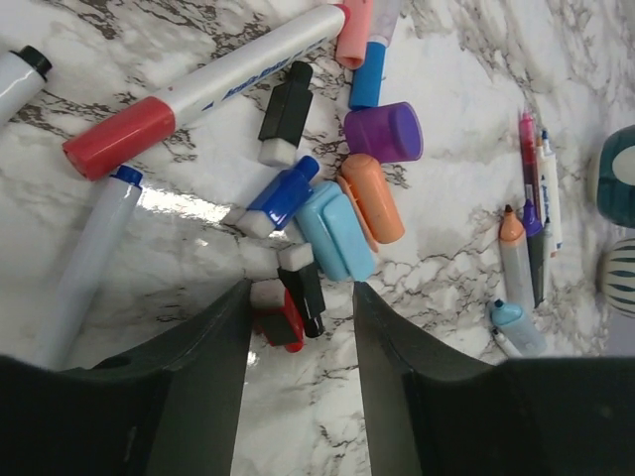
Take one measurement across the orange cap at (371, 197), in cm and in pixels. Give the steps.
Physical span ≈ 4.3 cm
Opposite edges: (350, 156), (393, 241)
Apparent span = √((393 − 350)² + (241 − 156)²) = 95 px
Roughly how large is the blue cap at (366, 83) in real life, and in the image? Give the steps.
Physical span ≈ 3.1 cm
Opposite edges: (363, 108), (372, 42)
Apparent span = √((372 − 363)² + (108 − 42)²) = 67 px
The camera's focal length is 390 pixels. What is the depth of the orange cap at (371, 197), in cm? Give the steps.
Depth = focal length × physical span ÷ apparent span = 390 × 4.3 ÷ 95 = 17.7 cm
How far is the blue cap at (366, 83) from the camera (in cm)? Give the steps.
Depth = focal length × physical span ÷ apparent span = 390 × 3.1 ÷ 67 = 18.0 cm
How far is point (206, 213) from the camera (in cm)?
14.0
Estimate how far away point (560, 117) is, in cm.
36.0
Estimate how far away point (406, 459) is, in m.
0.064
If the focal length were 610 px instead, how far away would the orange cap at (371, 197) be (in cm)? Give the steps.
Depth = focal length × physical span ÷ apparent span = 610 × 4.3 ÷ 95 = 27.6 cm
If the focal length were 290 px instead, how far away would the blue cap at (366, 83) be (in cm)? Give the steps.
Depth = focal length × physical span ÷ apparent span = 290 × 3.1 ÷ 67 = 13.4 cm
